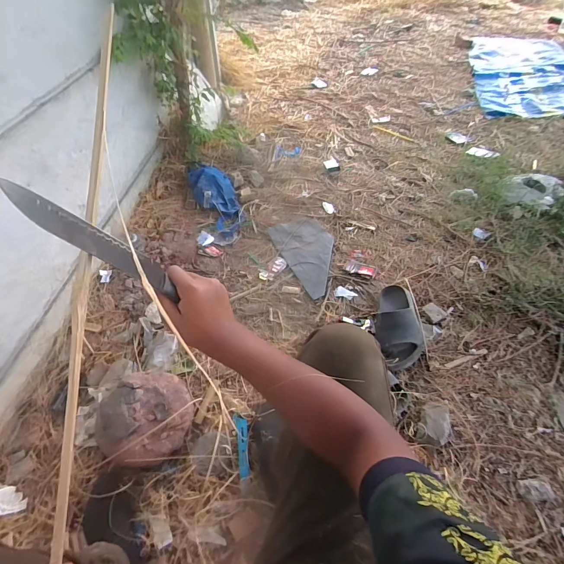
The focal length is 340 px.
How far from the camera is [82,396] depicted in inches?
36.03

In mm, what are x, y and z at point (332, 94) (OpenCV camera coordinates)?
(300, -1118, 2012)

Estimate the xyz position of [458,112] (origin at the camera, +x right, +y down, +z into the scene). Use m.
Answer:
(0.881, -0.849, 1.687)

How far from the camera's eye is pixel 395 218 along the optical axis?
128.1 cm

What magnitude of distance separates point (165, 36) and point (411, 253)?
1199 millimetres

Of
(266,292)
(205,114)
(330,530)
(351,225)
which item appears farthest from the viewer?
(205,114)

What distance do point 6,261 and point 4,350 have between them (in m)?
0.227

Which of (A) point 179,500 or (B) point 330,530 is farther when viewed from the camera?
(A) point 179,500

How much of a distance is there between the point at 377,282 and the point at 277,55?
83.28 inches

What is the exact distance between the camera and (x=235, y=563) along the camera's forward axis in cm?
67.3

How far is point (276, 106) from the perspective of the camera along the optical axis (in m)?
1.959

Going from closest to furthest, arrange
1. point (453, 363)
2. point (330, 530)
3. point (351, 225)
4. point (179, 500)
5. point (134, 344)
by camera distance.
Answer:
point (330, 530) < point (179, 500) < point (453, 363) < point (134, 344) < point (351, 225)

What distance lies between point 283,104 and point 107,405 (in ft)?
6.006

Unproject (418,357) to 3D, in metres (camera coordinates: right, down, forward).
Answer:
(0.365, 0.200, 0.900)

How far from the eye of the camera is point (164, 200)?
1.458 metres

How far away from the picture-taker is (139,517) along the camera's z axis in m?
0.728

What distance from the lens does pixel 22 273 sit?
0.884 meters

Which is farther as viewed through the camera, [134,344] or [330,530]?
[134,344]

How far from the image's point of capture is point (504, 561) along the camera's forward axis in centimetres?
21.3

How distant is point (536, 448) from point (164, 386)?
84.3 cm

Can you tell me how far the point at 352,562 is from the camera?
380 millimetres

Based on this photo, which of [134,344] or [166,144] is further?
[166,144]
